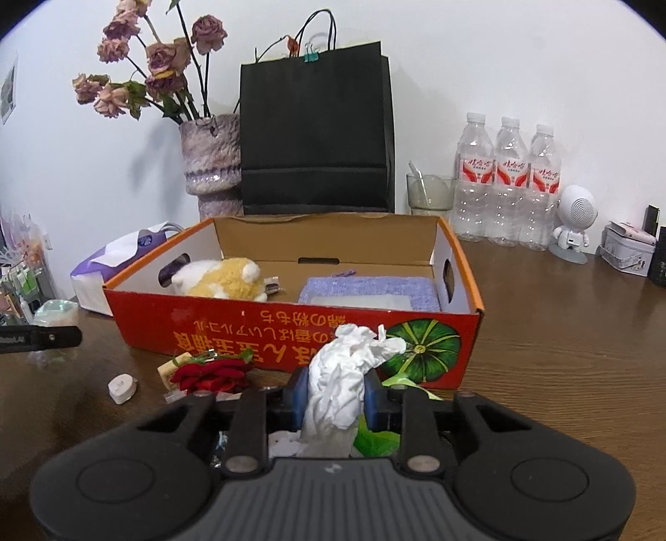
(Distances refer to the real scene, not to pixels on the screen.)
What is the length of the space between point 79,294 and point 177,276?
0.634ft

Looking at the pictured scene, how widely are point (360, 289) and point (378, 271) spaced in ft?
0.26

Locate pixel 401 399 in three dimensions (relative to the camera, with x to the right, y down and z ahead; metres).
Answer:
(0.022, 0.032, 0.095)

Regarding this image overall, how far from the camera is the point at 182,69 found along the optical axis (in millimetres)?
356

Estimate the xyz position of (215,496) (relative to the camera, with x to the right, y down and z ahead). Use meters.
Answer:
(-0.021, 0.035, 0.044)

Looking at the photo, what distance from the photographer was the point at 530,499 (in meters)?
0.04

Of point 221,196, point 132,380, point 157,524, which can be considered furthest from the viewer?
point 221,196

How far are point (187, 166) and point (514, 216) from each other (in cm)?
60.0

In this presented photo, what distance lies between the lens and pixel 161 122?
597 millimetres

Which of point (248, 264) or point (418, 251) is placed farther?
point (418, 251)

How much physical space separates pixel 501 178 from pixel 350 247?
28.3 cm

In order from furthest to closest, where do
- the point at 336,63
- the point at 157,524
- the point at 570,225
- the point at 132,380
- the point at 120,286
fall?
the point at 570,225, the point at 336,63, the point at 120,286, the point at 132,380, the point at 157,524

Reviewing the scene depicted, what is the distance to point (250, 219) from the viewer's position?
1.367 ft

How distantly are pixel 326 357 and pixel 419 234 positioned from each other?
0.30 metres

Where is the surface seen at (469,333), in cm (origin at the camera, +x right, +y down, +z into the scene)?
(8.7, 2.1, 18.6)

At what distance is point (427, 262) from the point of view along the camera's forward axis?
0.40 metres

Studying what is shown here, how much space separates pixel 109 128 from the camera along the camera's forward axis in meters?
0.64

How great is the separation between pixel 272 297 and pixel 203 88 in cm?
39.9

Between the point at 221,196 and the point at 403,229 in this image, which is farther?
the point at 221,196

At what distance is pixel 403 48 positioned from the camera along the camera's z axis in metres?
0.40

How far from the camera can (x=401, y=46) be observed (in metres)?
0.40

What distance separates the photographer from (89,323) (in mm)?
321
